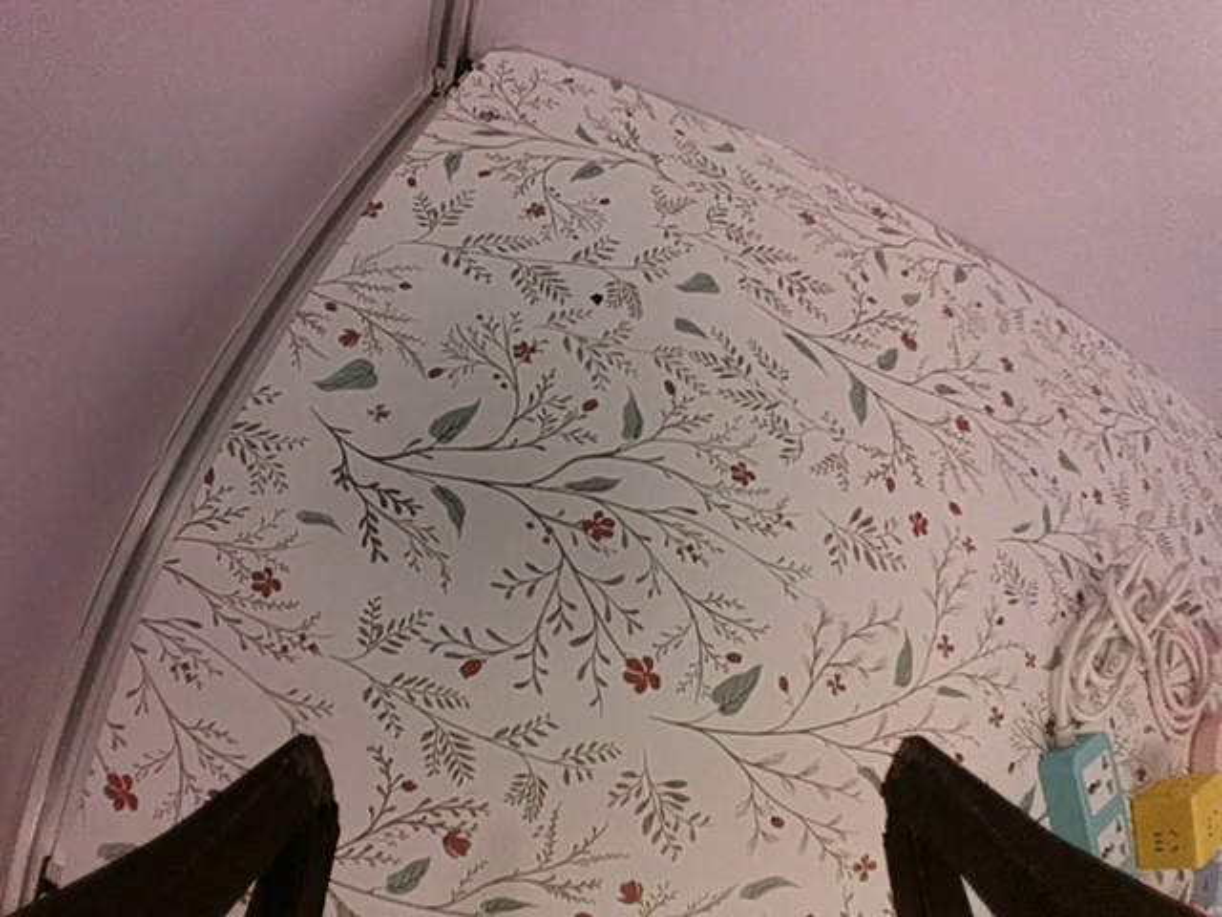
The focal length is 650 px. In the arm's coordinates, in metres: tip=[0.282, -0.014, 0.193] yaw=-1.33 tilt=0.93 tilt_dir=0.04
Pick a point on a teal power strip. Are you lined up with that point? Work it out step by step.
Teal power strip: pixel (1089, 807)
Where the gripper would land if lowered vertically: (489, 762)
Error right in the image ≈ 0.359 m
Error up in the image ≈ -0.063 m
Image right, in the arm's axes = (cos(yaw), sin(yaw)) = (cos(-1.33), sin(-1.33)) = (0.238, -0.971)
Image up, in the arm's axes = (-sin(yaw), cos(yaw)) = (0.971, 0.238)
Move = error right × image right + error up × image up = 0.359 × (0.238, -0.971) + (-0.063) × (0.971, 0.238) = (0.024, -0.364) m
Target = tip + move = (0.282, -0.014) + (0.024, -0.364) = (0.306, -0.378) m
Length of the move = √(0.024² + (-0.364)²) = 0.365 m
Lined up (within 0.02 m)? 0.365 ≥ 0.02, so no
